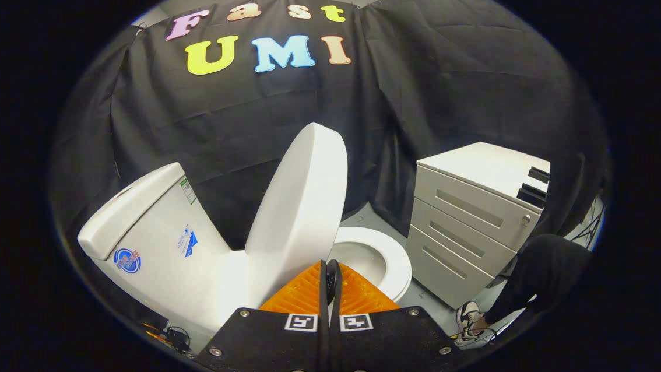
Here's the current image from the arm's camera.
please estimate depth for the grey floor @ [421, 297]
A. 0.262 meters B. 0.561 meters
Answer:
B. 0.561 meters
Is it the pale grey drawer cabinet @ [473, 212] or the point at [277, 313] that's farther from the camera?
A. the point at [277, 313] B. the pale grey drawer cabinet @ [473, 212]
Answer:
B. the pale grey drawer cabinet @ [473, 212]
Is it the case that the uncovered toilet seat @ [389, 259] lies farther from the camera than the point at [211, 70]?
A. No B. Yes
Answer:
A. No
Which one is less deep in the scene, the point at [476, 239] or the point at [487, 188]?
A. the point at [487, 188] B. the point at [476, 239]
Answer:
A. the point at [487, 188]
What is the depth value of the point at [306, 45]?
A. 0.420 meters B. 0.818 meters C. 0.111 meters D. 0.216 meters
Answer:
B. 0.818 meters
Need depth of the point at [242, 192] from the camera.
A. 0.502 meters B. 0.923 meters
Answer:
B. 0.923 meters
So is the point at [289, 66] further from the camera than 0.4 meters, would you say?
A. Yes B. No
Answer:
A. Yes
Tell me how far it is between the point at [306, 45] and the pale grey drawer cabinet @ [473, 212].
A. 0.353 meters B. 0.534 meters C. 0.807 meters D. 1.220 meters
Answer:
D. 1.220 meters
